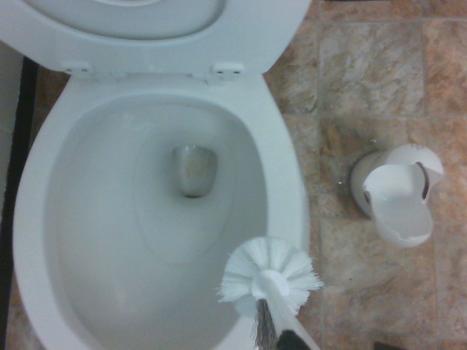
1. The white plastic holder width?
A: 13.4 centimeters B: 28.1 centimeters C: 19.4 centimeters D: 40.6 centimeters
A
